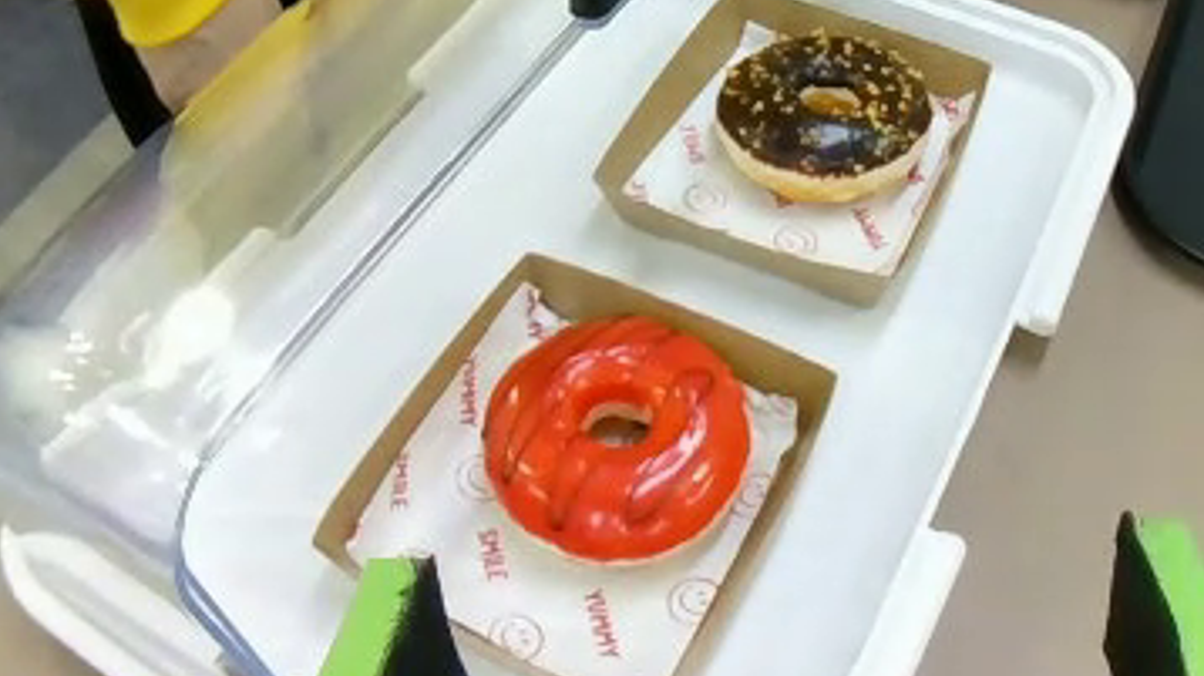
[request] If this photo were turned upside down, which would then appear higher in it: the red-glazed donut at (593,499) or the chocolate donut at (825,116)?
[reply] the red-glazed donut
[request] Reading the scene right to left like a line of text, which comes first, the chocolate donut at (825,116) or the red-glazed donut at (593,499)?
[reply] the chocolate donut
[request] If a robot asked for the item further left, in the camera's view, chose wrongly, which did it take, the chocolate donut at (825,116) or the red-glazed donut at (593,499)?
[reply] the chocolate donut
